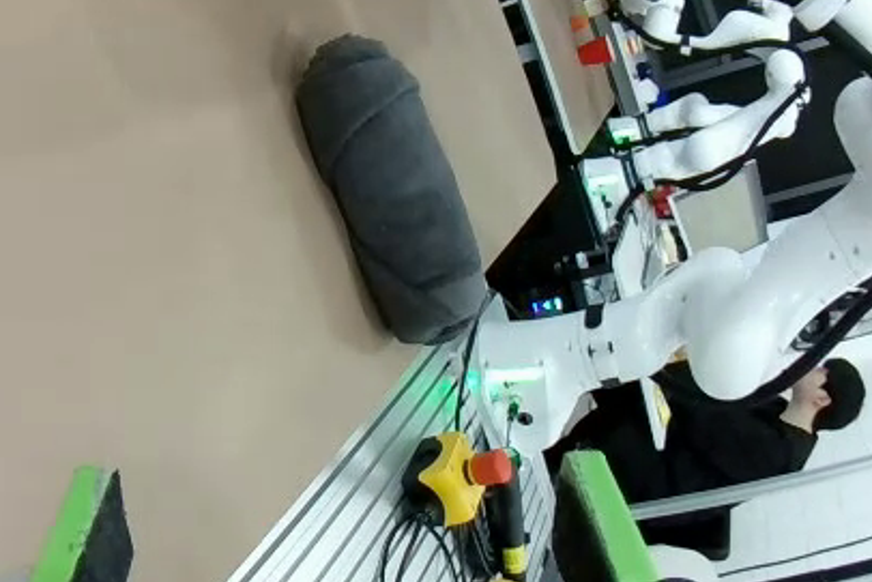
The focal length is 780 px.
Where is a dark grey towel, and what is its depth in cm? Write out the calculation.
Position in the image: (381, 159)
Edge pixels: (341, 210), (450, 166)
Apparent span = sqrt((450 - 341)^2 + (210 - 166)^2) = 118 px
Physical span: about 7.8 cm
Depth = focal length * physical span / apparent span = 780 * 7.8 / 118 = 51.6 cm
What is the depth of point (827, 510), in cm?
293.0
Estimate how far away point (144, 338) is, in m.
0.34
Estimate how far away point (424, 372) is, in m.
0.91
